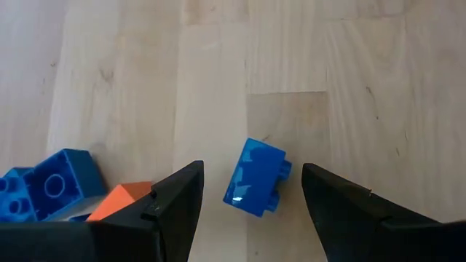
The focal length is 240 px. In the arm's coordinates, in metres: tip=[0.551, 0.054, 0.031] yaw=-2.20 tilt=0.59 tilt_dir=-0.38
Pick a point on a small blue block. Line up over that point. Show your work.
Small blue block: at (254, 178)
Going straight down, the gripper lands at: (256, 174)
Gap right in the image ≈ 0.000 m
Gap up in the image ≈ -0.003 m
Image right, in the arm's axes = (cos(yaw), sin(yaw)) = (cos(-2.20), sin(-2.20)) = (-0.589, -0.808)
Image up, in the arm's axes = (-sin(yaw), cos(yaw)) = (0.808, -0.589)
Move = gap right × image right + gap up × image up = 0.000 × (-0.589, -0.808) + (-0.003) × (0.808, -0.589) = (-0.002, 0.002) m
Goal = tip + move = (0.551, 0.054) + (-0.002, 0.002) = (0.549, 0.056) m
Distance to move = √((-0.002)² + 0.002²) = 0.003 m
Lined up before the move (within 0.02 m)? 0.003 < 0.02, so yes
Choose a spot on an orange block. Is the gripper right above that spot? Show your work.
Orange block: at (124, 198)
Going straight down, the gripper lands at: (256, 174)
Gap right in the image ≈ -0.063 m
Gap up in the image ≈ -0.011 m
Image right, in the arm's axes = (cos(yaw), sin(yaw)) = (cos(-2.20), sin(-2.20)) = (-0.589, -0.808)
Image up, in the arm's axes = (-sin(yaw), cos(yaw)) = (0.808, -0.589)
Move = gap right × image right + gap up × image up = -0.063 × (-0.589, -0.808) + (-0.011) × (0.808, -0.589) = (0.028, 0.057) m
Goal = tip + move = (0.551, 0.054) + (0.028, 0.057) = (0.579, 0.111) m
Distance to move = √(0.028² + 0.057²) = 0.064 m
Lined up (within 0.02 m)? 0.064 ≥ 0.02, so no
